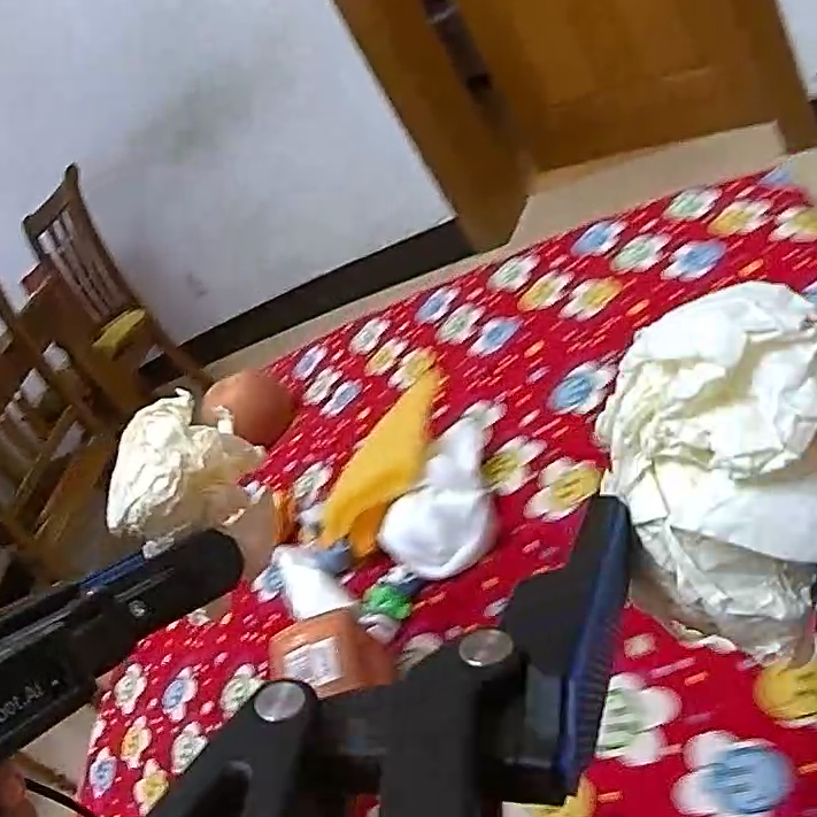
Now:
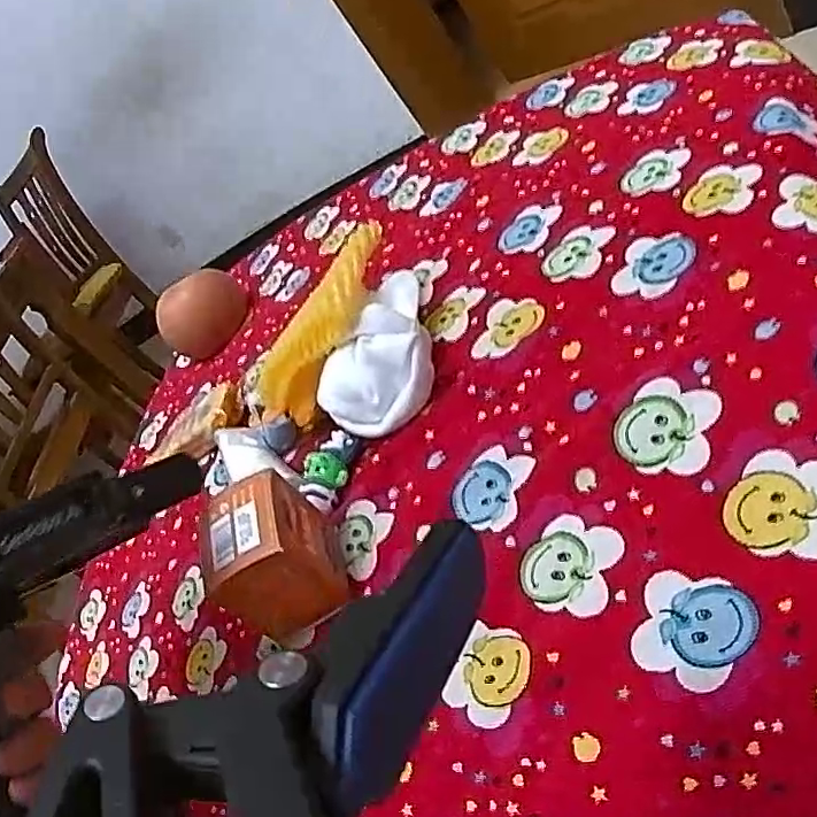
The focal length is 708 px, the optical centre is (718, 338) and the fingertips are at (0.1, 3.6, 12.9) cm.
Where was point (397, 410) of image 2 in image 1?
[459, 558]
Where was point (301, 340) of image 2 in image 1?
[371, 485]
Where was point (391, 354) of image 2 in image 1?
[457, 510]
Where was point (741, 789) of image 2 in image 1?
out of view
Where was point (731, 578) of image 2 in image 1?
[764, 742]
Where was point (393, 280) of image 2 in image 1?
[456, 432]
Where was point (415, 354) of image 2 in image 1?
[480, 512]
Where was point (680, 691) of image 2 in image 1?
out of view
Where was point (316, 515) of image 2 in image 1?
[381, 646]
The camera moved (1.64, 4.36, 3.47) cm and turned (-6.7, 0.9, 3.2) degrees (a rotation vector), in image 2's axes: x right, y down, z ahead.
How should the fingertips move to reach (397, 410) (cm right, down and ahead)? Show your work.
In image 1: (459, 558)
Lens distortion: too large to triangulate
Estimated depth ≈ 28.3 cm
Right of the camera ≈ -13.9 cm
Down from the camera ≈ 3.1 cm
From the fingertips = (right, down, depth) - fingertips = (-13.9, 3.1, 28.3) - (0.1, 3.6, 12.9) = (-14.0, -0.5, 15.4) cm
If I closed now, would that point be between the fingertips? no
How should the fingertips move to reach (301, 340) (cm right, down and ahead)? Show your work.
In image 1: (371, 485)
Lens distortion: too large to triangulate
Estimated depth ≈ 28.5 cm
Right of the camera ≈ -19.2 cm
Down from the camera ≈ 0.1 cm
From the fingertips = (right, down, depth) - fingertips = (-19.2, 0.1, 28.5) - (0.1, 3.6, 12.9) = (-19.3, -3.5, 15.6) cm
If I closed now, would that point be between the fingertips? no
